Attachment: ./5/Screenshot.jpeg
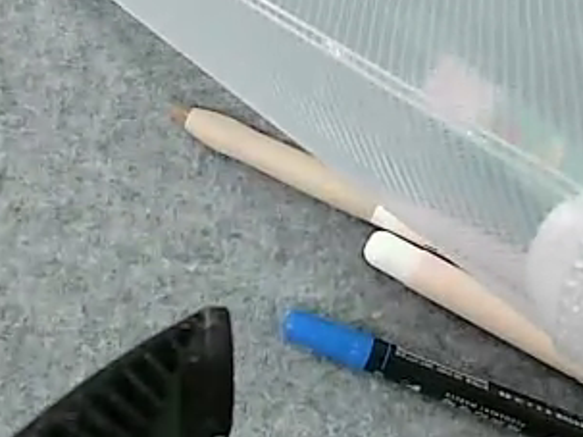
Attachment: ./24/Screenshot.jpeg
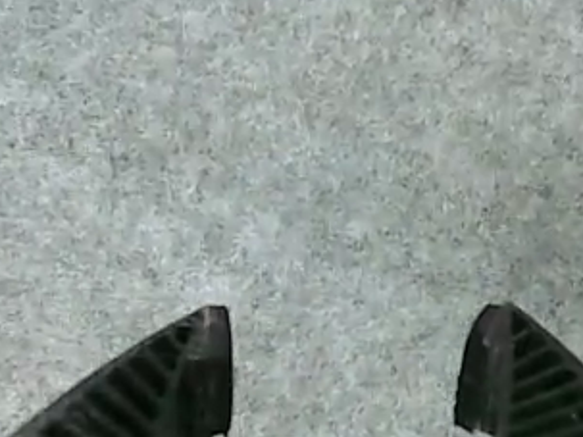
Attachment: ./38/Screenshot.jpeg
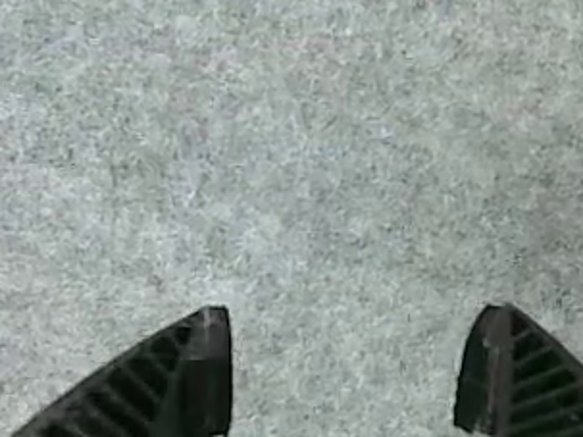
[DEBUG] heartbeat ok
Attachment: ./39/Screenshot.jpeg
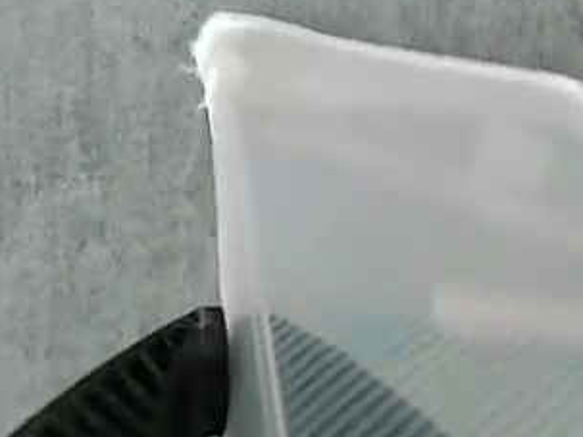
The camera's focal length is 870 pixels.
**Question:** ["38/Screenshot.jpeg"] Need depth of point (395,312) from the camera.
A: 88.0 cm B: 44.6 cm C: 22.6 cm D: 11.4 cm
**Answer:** C: 22.6 cm

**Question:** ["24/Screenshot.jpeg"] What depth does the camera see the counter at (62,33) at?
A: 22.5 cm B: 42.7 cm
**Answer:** A: 22.5 cm

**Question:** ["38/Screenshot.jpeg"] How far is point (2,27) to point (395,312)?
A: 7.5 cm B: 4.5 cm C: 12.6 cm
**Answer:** C: 12.6 cm

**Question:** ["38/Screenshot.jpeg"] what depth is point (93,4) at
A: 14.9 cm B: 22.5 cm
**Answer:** B: 22.5 cm

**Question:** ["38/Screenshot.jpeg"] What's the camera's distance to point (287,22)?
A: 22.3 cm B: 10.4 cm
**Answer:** A: 22.3 cm

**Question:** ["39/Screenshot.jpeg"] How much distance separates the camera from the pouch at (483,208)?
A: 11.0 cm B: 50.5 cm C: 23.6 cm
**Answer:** C: 23.6 cm

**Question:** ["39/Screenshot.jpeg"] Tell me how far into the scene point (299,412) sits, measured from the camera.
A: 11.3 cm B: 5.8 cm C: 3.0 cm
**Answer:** A: 11.3 cm

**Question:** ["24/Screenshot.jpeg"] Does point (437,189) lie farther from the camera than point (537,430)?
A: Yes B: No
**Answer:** A: Yes

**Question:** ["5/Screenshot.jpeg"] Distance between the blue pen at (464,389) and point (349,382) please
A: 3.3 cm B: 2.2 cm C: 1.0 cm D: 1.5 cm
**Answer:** A: 3.3 cm

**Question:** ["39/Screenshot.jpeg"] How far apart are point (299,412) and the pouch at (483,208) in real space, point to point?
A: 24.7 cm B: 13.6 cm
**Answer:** B: 13.6 cm

